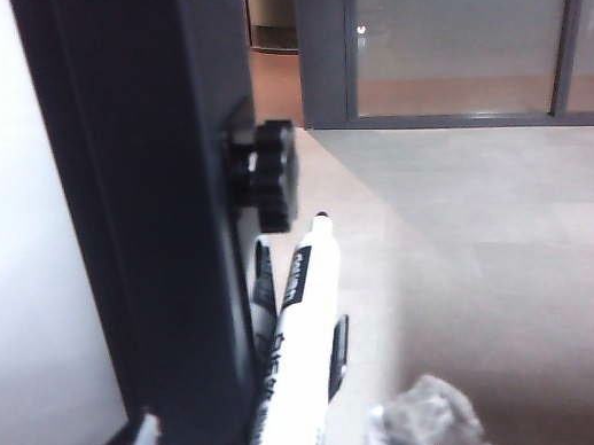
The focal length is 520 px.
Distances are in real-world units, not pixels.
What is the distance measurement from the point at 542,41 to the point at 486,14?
1.036 feet

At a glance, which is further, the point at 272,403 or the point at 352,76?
the point at 352,76

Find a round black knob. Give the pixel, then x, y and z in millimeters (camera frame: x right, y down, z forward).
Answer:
[273,176], at (-4, -9, 98)

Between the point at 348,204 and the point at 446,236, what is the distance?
17.11 inches

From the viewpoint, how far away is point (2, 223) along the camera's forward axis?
12.2 cm

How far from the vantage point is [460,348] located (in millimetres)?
1332

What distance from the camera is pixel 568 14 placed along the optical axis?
8.126ft

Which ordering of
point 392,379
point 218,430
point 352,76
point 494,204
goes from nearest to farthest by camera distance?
point 218,430 < point 392,379 < point 494,204 < point 352,76

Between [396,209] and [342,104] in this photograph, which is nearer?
[396,209]

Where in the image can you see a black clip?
(338,357)

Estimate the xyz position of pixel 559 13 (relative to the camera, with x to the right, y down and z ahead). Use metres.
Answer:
(1.271, -1.016, 2.488)

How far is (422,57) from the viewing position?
8.780ft

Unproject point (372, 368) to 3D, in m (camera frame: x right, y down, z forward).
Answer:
(0.185, 0.360, 1.288)

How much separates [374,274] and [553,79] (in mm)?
1714

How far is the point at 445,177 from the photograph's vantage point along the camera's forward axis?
2.252 metres

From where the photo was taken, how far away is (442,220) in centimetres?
192.0

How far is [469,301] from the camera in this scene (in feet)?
4.897

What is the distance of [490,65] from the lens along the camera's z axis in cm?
265.0

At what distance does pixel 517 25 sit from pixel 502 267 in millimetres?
1511

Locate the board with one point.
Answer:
[146,202]
